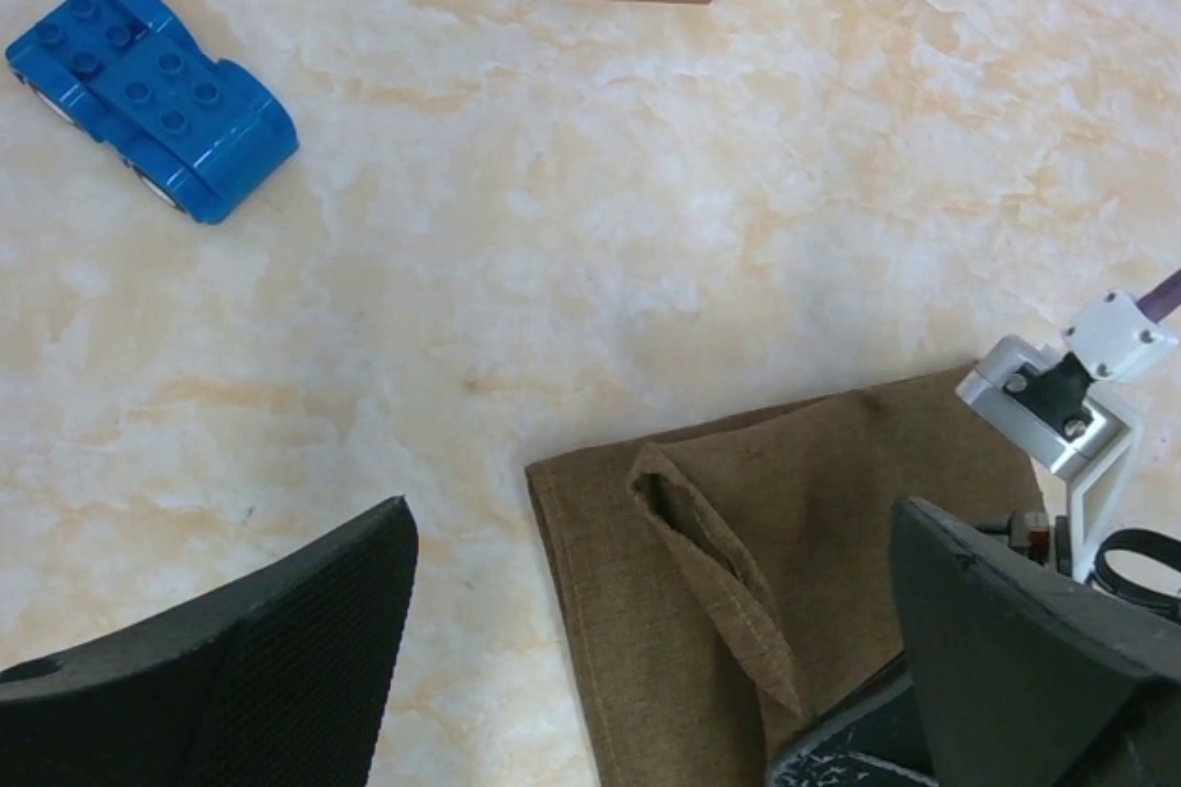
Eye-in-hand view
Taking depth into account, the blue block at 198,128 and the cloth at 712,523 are 245 mm apart.
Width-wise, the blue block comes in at 50 mm.
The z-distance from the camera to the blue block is 299 mm.
